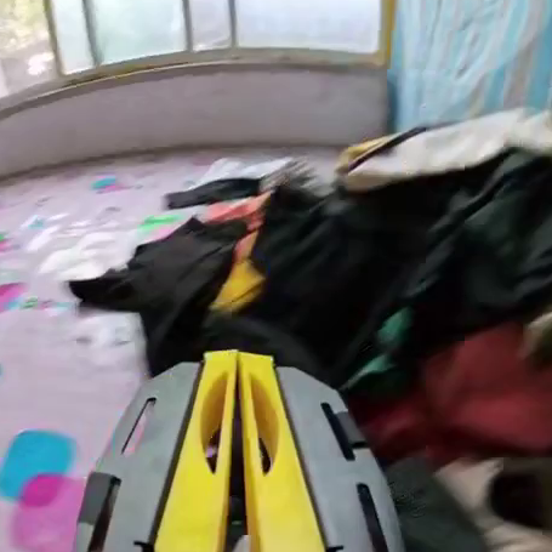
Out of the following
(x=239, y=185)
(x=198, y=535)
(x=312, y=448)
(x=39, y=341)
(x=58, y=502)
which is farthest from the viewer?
(x=239, y=185)

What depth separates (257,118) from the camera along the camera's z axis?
5.163 ft

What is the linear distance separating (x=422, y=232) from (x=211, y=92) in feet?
5.025

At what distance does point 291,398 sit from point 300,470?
2.4 centimetres

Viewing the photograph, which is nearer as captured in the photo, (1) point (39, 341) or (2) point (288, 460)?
(2) point (288, 460)

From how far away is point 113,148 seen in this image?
162.0 centimetres

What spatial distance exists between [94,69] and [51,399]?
6.032ft

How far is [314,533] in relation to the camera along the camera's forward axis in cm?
5.4

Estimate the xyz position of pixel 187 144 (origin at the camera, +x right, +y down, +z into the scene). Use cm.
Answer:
(-42.4, -67.0, 163.4)

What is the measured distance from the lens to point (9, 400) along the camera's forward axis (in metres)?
0.411

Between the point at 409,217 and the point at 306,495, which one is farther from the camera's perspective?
the point at 409,217

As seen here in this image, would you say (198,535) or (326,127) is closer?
(198,535)

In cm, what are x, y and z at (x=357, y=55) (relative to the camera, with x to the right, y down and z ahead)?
(41.9, -110.5, 152.6)

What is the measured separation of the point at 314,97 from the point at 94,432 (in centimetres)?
160.7

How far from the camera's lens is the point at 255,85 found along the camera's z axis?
149.5 cm

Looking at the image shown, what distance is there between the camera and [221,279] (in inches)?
20.80

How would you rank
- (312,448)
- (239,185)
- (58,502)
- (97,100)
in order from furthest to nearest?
(97,100), (239,185), (58,502), (312,448)

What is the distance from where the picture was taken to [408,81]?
1.353 m

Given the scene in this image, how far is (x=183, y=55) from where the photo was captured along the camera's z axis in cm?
154.5

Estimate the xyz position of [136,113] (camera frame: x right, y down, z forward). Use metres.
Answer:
(-0.659, -0.838, 1.537)

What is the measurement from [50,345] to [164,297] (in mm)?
245

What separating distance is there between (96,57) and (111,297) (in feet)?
5.459

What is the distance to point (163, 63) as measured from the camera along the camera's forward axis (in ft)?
5.097
